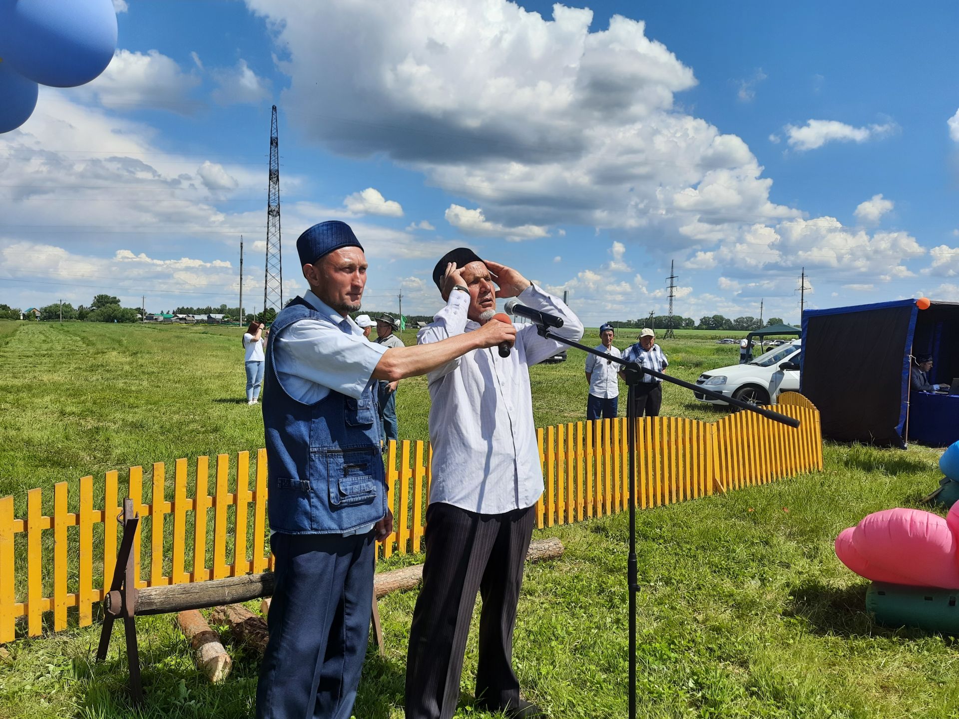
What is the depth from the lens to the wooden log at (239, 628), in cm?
366.2
